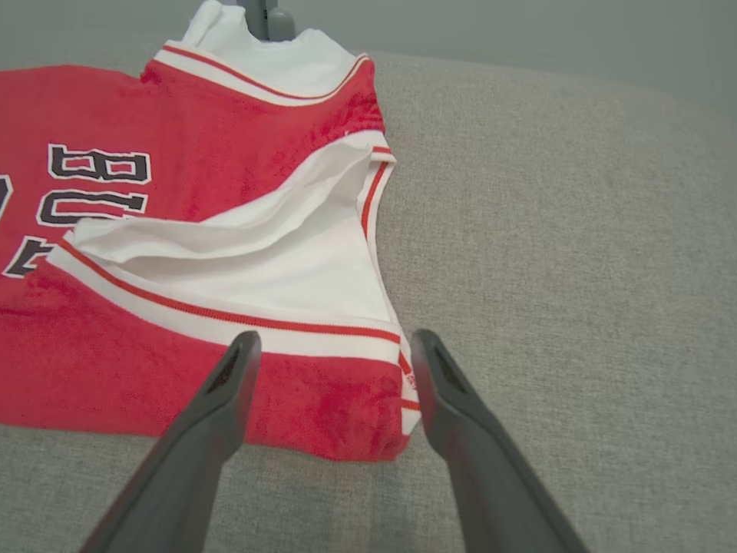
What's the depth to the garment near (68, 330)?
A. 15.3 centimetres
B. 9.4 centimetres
A. 15.3 centimetres
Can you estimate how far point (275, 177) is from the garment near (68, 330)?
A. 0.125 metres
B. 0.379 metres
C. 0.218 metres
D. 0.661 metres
A. 0.125 metres
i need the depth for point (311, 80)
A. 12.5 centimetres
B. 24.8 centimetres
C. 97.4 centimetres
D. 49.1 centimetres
B. 24.8 centimetres
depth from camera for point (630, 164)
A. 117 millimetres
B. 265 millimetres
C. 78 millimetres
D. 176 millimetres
B. 265 millimetres
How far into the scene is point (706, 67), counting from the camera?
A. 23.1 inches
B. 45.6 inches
A. 23.1 inches
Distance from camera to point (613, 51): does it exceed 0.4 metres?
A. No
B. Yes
B. Yes
